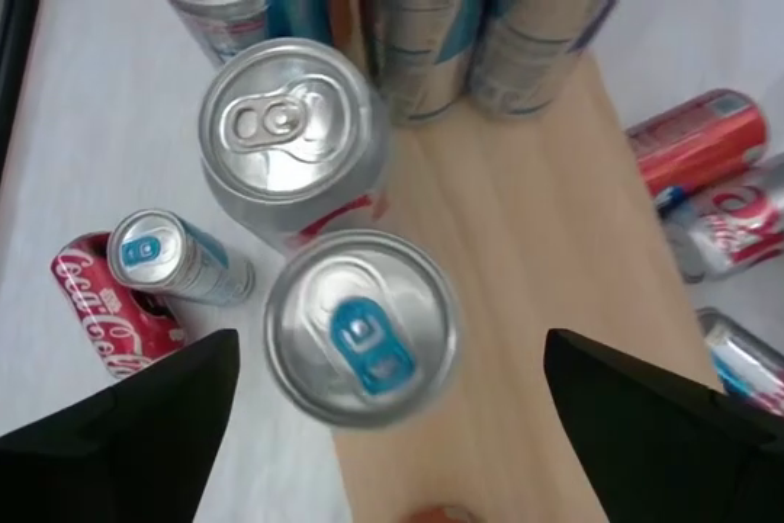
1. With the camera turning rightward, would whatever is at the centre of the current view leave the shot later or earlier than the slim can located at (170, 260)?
later
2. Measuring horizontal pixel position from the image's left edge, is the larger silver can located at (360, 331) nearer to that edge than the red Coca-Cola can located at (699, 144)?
yes
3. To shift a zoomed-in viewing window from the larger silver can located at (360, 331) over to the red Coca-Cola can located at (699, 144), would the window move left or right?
right
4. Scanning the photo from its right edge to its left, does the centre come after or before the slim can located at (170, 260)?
before
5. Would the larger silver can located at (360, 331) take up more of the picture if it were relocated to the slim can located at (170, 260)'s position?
no
